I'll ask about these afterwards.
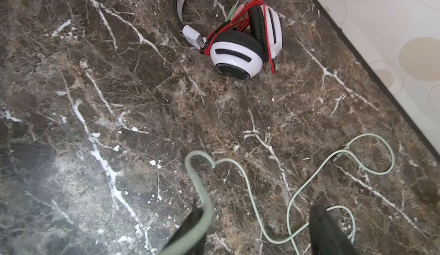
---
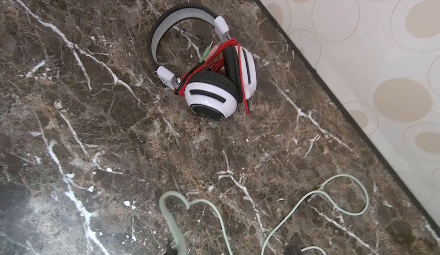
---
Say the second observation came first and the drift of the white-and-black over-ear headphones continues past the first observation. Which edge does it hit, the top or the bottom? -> the top
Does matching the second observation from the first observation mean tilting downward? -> no
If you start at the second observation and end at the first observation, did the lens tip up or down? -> down
